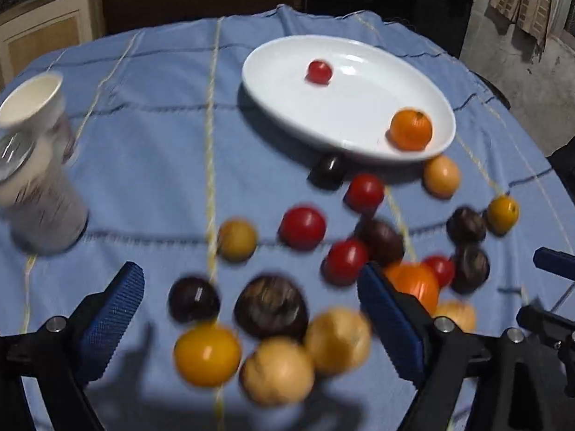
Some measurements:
need distance the red tomato seen at x=304, y=225 to the cup seen at x=33, y=108
A rough figure will do. Write numbers in words.
ten inches
Depth estimate for the cup, please. A rough figure will do. Write numbers in words.
seven inches
Tell me if the red tomato seen at x=304, y=225 would slide into a 0.59 inches opening without touching the sides.
nope
which is nearer, the red tomato seen at x=304, y=225 or the white plate
the red tomato
